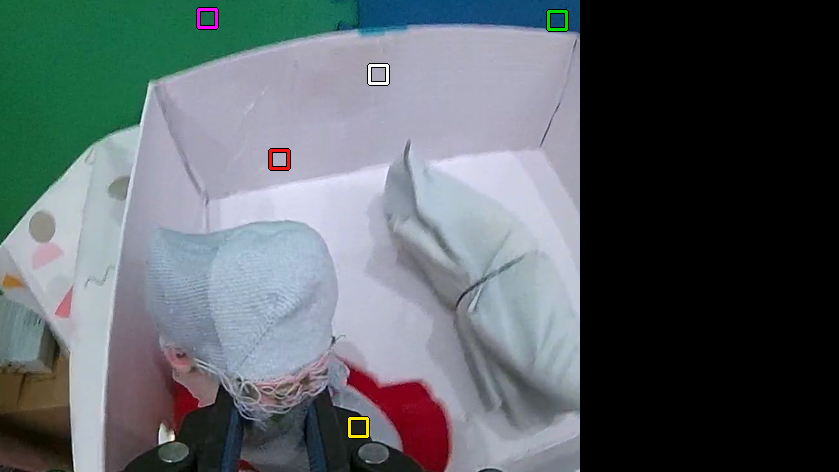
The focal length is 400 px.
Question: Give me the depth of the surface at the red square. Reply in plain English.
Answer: The surface at the red square appears at a camera distance of 26.1 cm.

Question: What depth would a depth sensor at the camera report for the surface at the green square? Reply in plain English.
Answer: From the viewpoint of this photo, the surface at the green square is 33.3 cm away.

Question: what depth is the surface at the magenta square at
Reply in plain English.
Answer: Judging by eye, the surface at the magenta square is 31.8 cm from the camera.

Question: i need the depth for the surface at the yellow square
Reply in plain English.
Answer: The image puts the surface at the yellow square at a depth of 8.8 cm.

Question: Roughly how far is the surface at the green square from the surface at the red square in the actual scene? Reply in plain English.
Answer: The direct distance between the surface at the green square and the surface at the red square works out to 39.3 cm.

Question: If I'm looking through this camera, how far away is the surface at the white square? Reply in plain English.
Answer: In camera coordinates, the surface at the white square has a depth of 21.7 cm.

